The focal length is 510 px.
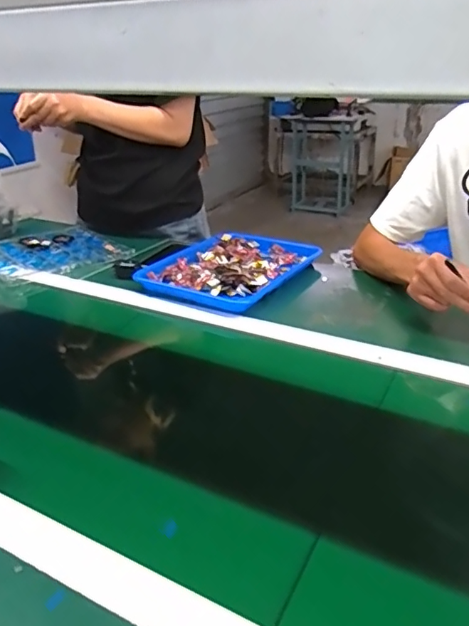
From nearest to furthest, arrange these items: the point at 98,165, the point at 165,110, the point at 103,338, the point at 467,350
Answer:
the point at 467,350 < the point at 165,110 < the point at 98,165 < the point at 103,338

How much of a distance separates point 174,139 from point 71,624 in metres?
0.926

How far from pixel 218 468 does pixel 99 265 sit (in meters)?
0.690

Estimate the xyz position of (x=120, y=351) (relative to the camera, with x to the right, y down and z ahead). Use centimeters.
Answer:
(-27.8, 9.4, 125.8)

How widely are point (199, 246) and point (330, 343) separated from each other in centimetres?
38.9

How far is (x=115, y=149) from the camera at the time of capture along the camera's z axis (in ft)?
3.636

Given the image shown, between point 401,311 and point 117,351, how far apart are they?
70.1 cm

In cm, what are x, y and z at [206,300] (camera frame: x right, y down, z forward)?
(-4.5, -2.1, 84.3)

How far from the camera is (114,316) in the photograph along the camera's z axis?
1355 mm

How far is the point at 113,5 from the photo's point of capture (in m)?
0.229

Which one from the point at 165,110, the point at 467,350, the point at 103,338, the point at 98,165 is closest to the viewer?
the point at 467,350

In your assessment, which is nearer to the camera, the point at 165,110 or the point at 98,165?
the point at 165,110

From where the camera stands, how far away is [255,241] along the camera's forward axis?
1.061m

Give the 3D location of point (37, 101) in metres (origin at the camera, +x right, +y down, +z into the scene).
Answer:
(-0.359, -0.385, 0.934)

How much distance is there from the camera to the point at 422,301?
0.749 m

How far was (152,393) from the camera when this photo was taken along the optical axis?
1.460 meters

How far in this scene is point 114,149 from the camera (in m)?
1.110

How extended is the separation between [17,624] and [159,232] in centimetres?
87.7

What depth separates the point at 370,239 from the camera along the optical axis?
0.959 meters

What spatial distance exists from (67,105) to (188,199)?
0.306 meters

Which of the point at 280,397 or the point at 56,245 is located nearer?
the point at 56,245

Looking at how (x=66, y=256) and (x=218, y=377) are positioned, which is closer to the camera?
(x=66, y=256)

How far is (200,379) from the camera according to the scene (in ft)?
4.588
